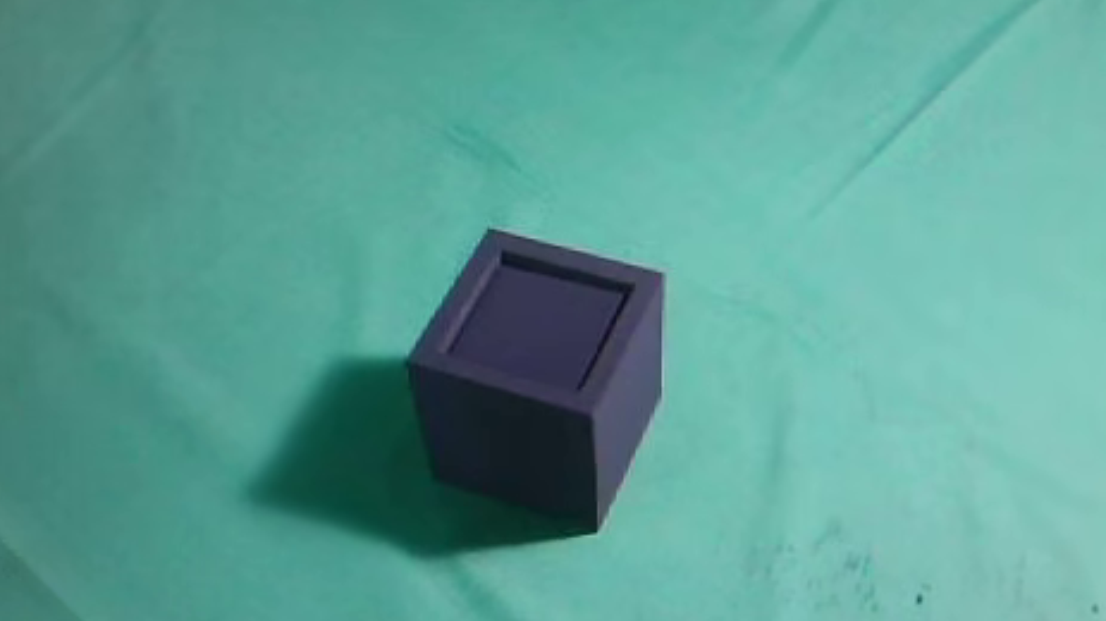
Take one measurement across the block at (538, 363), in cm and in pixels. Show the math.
True span ≈ 10.9 cm
Endpoints: (495, 494), (576, 252)
Apparent span = √((576 − 495)² + (494 − 252)²) = 255 px
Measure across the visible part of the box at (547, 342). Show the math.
True span ≈ 11.2 cm
Endpoints: (492, 497), (580, 252)
Apparent span = √((580 − 492)² + (497 − 252)²) = 260 px
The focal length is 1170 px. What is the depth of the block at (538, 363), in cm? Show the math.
Distance = focal length × true span / apparent span = 1170 × 10.9 / 255 = 50.0 cm
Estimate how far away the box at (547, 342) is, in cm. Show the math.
Distance = focal length × true span / apparent span = 1170 × 11.2 / 260 = 50.4 cm
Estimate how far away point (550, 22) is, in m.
0.737
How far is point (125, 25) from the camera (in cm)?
76.0
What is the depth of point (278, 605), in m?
0.491
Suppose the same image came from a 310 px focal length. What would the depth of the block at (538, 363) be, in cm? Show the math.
Distance = focal length × true span / apparent span = 310 × 10.9 / 255 = 13.3 cm
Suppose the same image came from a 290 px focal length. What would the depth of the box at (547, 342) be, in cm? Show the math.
Distance = focal length × true span / apparent span = 290 × 11.2 / 260 = 12.5 cm
